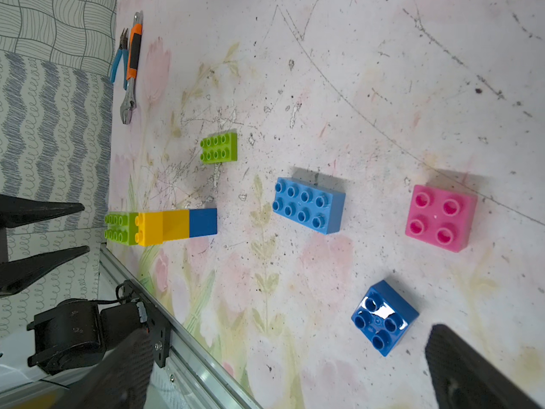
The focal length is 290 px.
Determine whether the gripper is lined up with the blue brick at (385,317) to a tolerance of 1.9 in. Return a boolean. false
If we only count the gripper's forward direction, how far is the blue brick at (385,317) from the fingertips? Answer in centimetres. 7.5
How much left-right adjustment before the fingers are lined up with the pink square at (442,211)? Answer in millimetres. 93 to the right
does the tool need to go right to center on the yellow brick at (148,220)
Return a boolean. false
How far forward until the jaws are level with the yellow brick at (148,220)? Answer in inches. 7.3
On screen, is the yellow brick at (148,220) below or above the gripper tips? above
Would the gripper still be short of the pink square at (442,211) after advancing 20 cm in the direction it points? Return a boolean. false
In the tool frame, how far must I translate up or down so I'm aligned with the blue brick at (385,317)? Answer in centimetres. 7.8 down
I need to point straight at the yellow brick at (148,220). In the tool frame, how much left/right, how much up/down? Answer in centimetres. 14.5 to the left, 8.0 down
